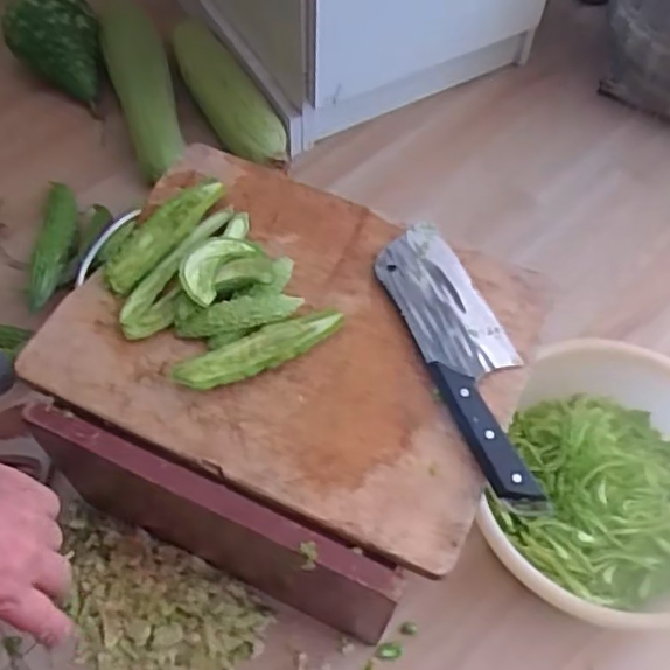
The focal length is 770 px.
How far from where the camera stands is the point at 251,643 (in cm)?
74.9

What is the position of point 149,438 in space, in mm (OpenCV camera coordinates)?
(-147, 82, 613)

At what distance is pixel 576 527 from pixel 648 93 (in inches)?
25.58

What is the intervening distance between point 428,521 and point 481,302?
0.666 feet

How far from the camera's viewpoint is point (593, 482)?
0.77 metres

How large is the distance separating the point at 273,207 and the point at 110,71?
498mm

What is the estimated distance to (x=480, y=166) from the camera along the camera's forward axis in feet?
3.49

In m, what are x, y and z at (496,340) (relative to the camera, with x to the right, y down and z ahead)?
(0.139, 0.004, 0.658)

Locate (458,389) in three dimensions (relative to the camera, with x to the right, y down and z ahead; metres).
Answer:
(0.099, 0.044, 0.618)

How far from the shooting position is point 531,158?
1088 mm

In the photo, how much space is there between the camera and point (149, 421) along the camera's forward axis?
0.62 metres

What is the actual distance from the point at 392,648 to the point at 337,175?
613 millimetres

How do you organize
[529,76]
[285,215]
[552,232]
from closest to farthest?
1. [285,215]
2. [552,232]
3. [529,76]

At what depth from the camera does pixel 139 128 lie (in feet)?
3.33

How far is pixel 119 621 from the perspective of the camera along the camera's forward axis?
74.9 cm

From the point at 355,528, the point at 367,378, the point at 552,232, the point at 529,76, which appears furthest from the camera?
the point at 529,76

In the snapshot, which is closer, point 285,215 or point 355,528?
point 355,528

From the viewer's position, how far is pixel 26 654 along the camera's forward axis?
73.7 cm

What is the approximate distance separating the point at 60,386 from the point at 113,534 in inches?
8.68

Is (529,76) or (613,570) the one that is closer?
(613,570)

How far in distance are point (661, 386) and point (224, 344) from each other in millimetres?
473

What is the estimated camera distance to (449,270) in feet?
2.27

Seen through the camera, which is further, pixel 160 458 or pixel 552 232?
pixel 552 232
